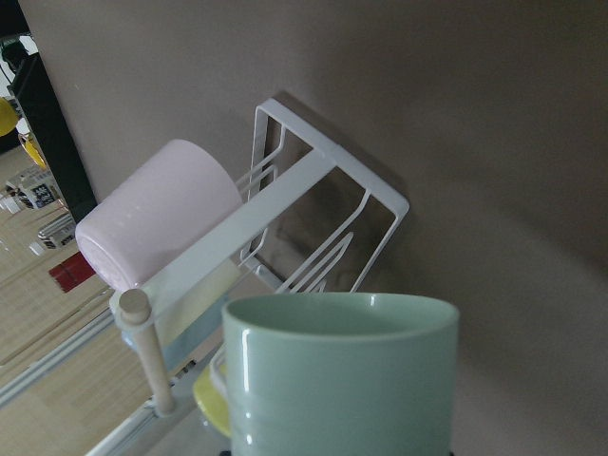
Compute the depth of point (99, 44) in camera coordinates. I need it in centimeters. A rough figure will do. 45 centimeters
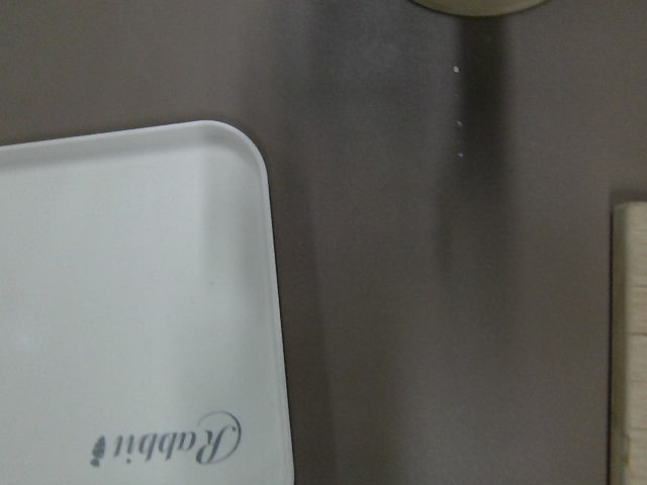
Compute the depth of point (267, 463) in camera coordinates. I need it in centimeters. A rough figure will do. 25 centimeters
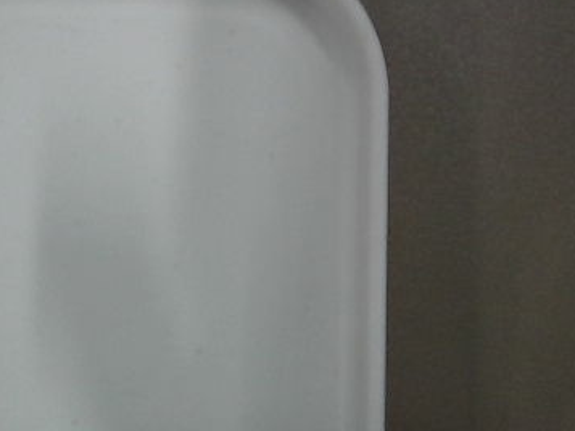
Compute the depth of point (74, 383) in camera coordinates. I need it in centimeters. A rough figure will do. 17 centimeters
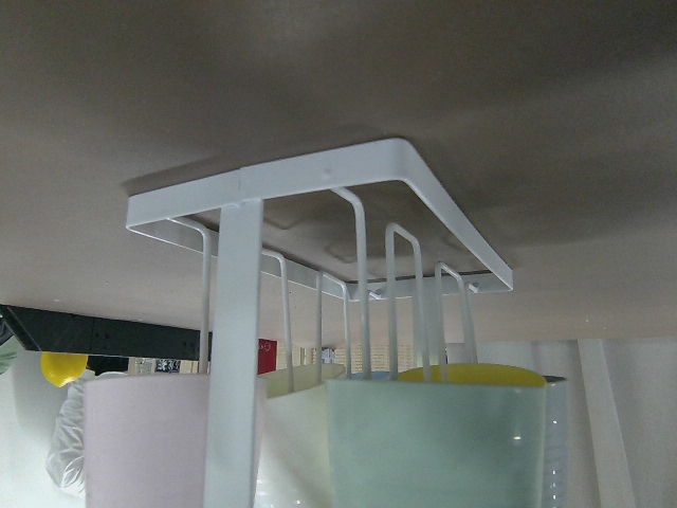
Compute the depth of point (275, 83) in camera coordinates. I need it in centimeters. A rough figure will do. 13 centimeters
